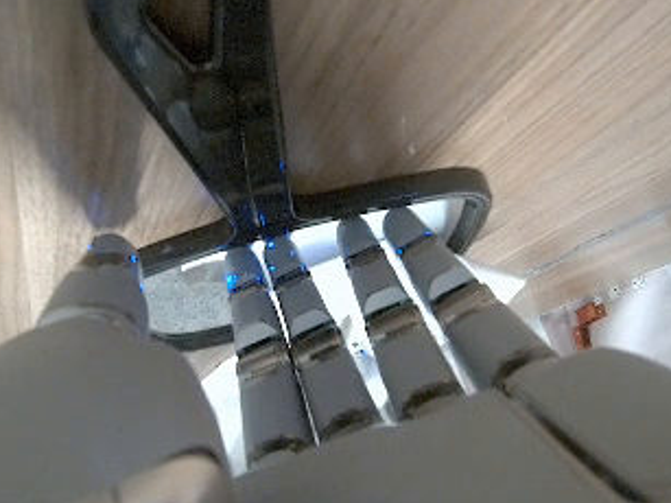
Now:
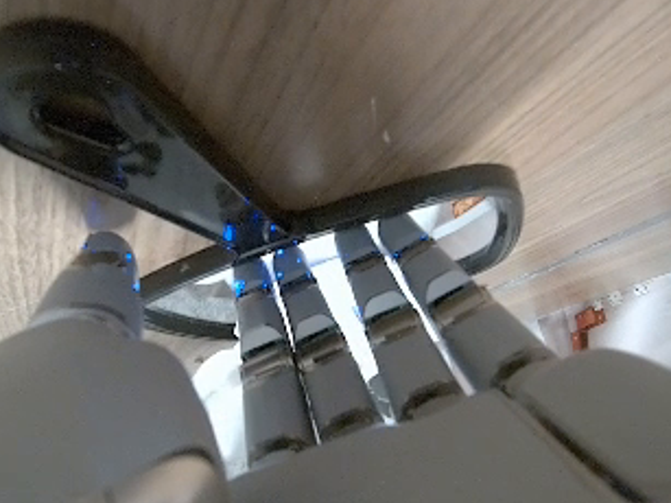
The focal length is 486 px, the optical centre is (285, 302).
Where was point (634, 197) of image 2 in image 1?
[629, 194]
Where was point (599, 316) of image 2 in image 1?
[600, 310]
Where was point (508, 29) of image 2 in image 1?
[518, 58]
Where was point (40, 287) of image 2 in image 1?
hidden
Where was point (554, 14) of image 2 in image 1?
[555, 44]
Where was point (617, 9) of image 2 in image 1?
[608, 38]
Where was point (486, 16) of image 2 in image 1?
[500, 48]
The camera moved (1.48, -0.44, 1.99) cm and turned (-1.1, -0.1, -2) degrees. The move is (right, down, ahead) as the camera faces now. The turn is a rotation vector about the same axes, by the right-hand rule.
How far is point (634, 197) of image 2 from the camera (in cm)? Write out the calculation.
Same point in image 1: (629, 194)
Lens distortion: small, but non-square pixels can throw off triangulation
Estimated depth ≈ 24.3 cm
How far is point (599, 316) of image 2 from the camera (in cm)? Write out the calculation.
Same point in image 1: (600, 310)
Lens distortion: small
Corrected for the turn = (600, 310) rotated by (1.1, 0.1, 2) degrees = (601, 312)
Shift in y = 312 - 316 = -4 px, too small to triangulate
Estimated depth ≈ 60.6 cm
